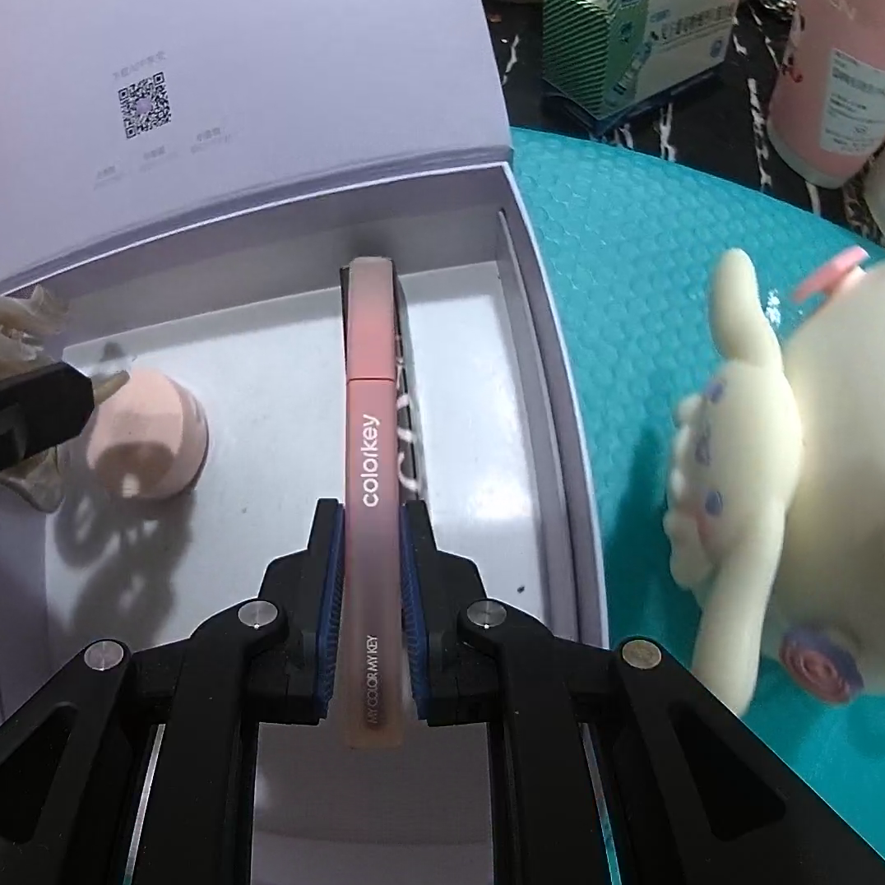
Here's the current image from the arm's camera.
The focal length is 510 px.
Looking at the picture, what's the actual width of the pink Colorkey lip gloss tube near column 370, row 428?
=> 1.3 cm.
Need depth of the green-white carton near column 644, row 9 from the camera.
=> 14.4 cm.
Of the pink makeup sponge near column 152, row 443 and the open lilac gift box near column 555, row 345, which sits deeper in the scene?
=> The pink makeup sponge.
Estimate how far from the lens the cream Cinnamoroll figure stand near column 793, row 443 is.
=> 6.6 cm.
